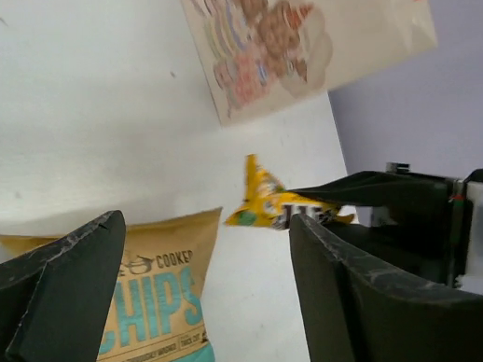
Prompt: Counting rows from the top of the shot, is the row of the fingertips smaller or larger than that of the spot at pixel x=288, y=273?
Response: smaller

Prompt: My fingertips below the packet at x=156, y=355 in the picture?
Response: no

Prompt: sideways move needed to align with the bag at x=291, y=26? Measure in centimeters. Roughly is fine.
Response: right: 8

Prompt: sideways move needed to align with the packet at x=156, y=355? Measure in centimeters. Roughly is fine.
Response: left: 5

